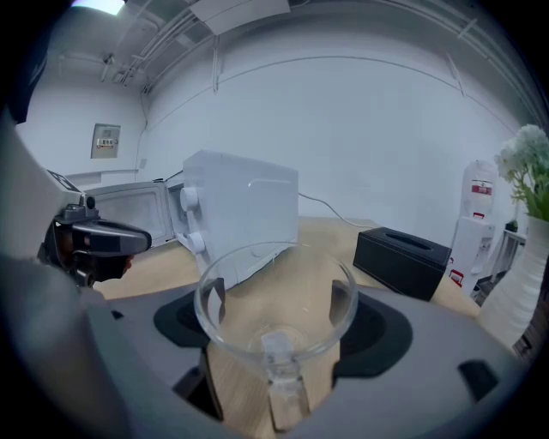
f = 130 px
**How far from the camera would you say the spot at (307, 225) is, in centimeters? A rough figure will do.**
69 centimeters.

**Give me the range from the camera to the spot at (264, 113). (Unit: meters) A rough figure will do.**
0.89 meters.

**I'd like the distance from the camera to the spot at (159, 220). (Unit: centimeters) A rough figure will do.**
41 centimeters.

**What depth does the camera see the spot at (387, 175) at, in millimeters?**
735 millimeters.

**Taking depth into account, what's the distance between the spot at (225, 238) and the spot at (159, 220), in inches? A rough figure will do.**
17 inches.

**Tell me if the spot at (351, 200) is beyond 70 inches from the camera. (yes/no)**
No.

